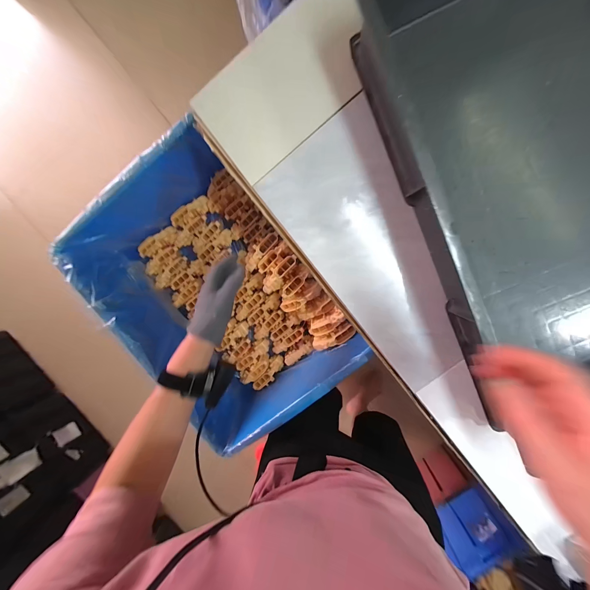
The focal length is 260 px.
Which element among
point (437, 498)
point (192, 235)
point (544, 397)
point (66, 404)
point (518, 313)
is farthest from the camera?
point (66, 404)

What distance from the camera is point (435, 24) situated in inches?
13.94

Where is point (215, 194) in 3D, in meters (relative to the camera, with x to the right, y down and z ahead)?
(-0.180, -0.229, 0.587)

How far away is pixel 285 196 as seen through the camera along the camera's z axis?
367 millimetres

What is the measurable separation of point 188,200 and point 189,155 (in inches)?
5.14

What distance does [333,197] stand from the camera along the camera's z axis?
0.365m

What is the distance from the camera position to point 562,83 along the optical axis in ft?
1.151

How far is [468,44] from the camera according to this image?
0.361 m

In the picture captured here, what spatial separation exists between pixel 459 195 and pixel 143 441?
52.1 cm

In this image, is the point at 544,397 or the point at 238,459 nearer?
the point at 544,397

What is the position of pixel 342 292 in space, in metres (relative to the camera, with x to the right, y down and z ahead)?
(0.073, -0.003, 0.393)

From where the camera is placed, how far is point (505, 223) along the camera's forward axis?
36.3 cm

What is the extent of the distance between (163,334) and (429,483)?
1.208m

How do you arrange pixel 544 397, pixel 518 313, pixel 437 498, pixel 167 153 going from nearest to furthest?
pixel 544 397 < pixel 518 313 < pixel 167 153 < pixel 437 498

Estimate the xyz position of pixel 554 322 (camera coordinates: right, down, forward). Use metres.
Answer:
(0.387, 0.041, 0.385)

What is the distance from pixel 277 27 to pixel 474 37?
27.4cm

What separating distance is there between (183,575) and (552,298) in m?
0.534

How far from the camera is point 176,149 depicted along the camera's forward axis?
0.457 metres

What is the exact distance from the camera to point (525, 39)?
349 mm

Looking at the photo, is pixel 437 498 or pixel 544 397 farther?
pixel 437 498

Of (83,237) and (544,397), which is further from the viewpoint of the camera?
(83,237)

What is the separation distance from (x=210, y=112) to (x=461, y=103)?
36.6cm

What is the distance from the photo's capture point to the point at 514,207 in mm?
360
